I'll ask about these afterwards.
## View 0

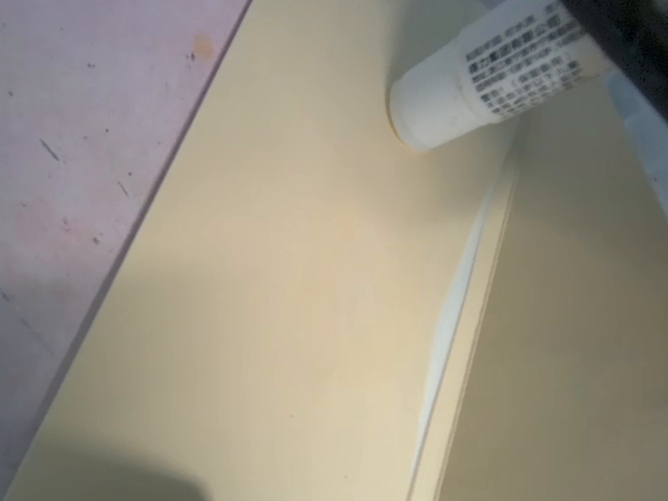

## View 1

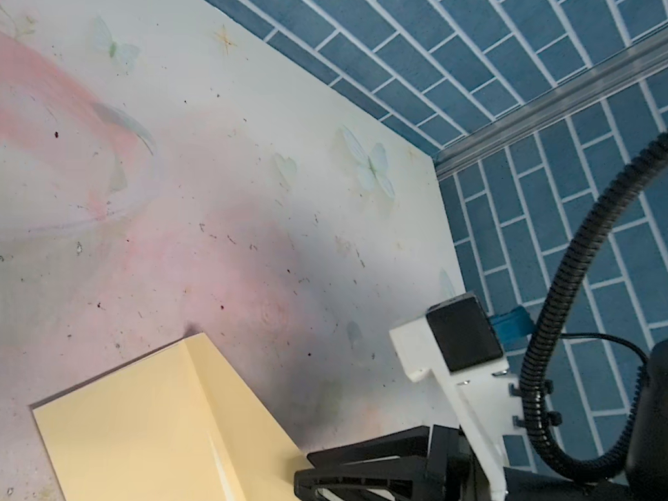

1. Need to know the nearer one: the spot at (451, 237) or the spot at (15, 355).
spot at (15, 355)
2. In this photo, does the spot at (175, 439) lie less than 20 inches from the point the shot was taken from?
Yes
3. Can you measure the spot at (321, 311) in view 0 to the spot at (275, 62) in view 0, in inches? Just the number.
2.6
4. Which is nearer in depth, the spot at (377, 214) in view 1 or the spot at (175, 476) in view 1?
spot at (175, 476) in view 1
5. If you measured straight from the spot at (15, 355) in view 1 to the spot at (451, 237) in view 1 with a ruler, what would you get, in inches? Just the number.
26.3
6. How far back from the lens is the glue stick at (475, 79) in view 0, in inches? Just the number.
5.1
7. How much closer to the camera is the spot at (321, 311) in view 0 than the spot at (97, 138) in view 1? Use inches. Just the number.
6.5
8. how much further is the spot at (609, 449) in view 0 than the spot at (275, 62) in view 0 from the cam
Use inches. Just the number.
2.7
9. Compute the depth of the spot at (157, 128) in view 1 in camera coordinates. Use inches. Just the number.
13.1
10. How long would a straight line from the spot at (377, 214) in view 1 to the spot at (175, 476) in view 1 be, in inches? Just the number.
16.2
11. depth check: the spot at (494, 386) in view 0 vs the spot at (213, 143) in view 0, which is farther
spot at (494, 386) in view 0
